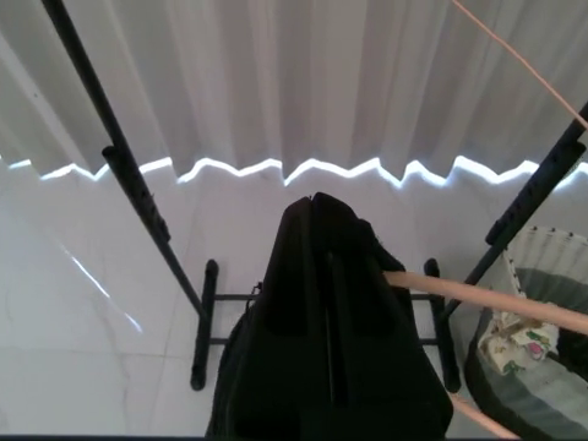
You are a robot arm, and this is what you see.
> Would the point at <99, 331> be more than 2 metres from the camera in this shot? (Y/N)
N
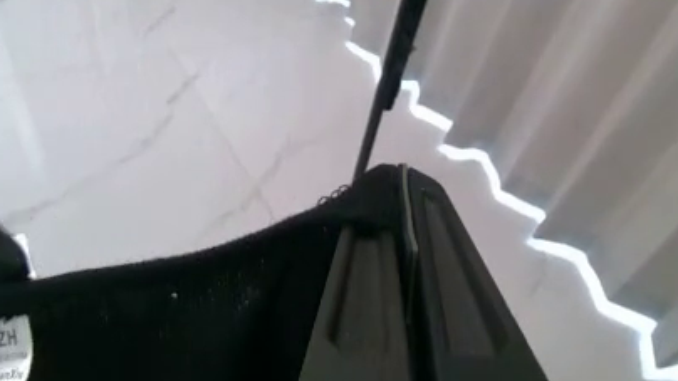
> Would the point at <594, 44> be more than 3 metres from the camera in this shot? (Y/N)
N
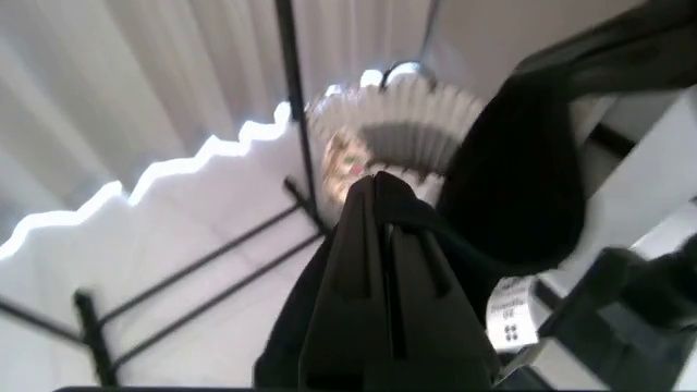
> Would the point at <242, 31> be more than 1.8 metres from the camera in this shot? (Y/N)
N
